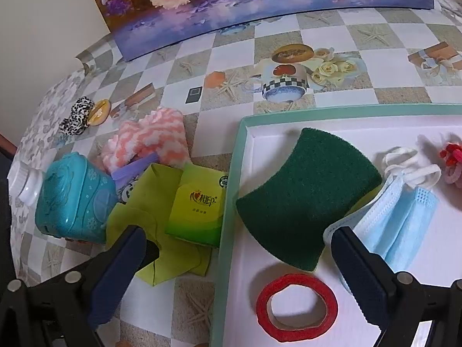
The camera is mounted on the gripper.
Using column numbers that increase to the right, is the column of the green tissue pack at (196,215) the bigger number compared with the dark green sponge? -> no
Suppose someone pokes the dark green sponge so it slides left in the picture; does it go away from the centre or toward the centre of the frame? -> toward the centre
